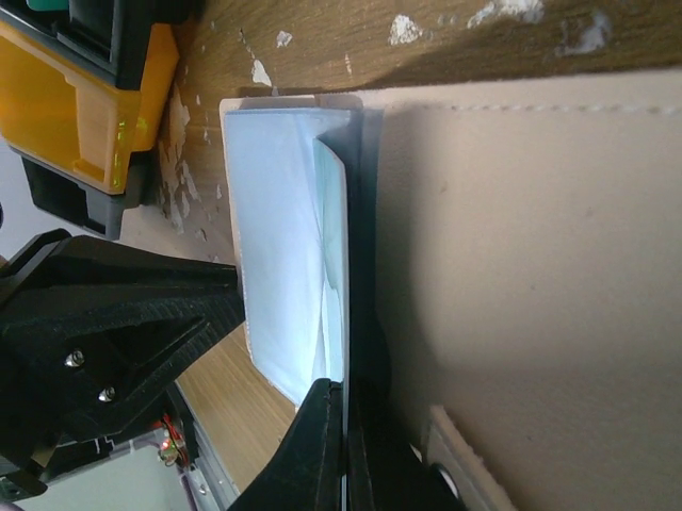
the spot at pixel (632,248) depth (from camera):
55 mm.
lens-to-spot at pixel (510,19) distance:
62 mm.
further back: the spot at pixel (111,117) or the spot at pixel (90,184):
The spot at pixel (90,184).
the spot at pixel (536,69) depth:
61 mm.
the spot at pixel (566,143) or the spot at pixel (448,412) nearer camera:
The spot at pixel (566,143).
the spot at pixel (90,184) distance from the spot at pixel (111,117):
94 mm.
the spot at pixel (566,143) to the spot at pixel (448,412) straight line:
60 mm.
